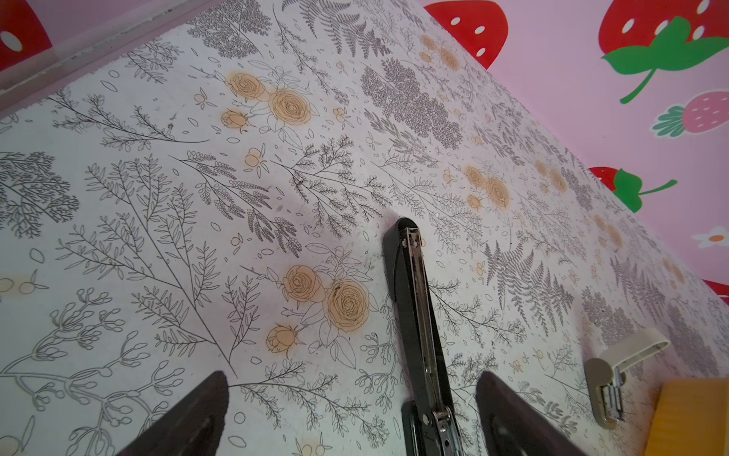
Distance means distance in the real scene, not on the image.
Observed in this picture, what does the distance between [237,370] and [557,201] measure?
19.10 inches

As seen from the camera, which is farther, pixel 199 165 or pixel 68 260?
pixel 199 165

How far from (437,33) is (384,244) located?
0.387 m

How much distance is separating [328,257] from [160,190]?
0.423ft

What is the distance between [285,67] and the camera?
262mm

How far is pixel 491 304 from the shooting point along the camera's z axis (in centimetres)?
27.4

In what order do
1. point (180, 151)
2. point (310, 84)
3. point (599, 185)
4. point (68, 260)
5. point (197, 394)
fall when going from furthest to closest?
point (599, 185), point (310, 84), point (180, 151), point (68, 260), point (197, 394)

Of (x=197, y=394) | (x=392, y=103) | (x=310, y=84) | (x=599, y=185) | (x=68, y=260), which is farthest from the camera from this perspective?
(x=599, y=185)

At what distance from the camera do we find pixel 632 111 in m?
0.437

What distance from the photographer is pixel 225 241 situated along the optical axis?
186 millimetres

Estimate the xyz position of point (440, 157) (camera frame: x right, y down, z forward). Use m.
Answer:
(0.108, -0.096, 0.319)

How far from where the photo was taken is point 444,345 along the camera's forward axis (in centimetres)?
23.4

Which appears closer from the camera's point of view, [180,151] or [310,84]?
[180,151]

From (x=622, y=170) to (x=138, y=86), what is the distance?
2.505ft

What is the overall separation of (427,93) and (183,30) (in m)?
0.284

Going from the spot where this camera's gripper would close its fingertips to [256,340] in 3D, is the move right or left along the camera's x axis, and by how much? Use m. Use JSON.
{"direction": "left", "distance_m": 0.066}

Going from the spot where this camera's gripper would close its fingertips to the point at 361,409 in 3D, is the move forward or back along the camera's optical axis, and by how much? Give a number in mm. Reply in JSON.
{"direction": "forward", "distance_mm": 94}

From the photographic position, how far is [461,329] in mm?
248

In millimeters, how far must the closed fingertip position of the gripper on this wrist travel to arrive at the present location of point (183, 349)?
122

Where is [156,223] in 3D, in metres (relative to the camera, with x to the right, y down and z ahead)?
(-0.134, -0.010, 0.172)

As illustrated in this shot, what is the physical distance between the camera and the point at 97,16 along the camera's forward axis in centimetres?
22.9

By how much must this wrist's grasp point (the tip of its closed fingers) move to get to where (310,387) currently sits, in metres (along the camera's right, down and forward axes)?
(-0.030, 0.046, 0.085)

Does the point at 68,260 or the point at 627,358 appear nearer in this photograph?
the point at 68,260

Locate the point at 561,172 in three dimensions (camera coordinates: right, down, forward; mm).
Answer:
(364, -109, 446)

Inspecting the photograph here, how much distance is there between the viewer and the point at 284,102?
24.8cm

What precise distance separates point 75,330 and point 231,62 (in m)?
0.226

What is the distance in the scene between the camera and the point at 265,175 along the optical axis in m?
0.215
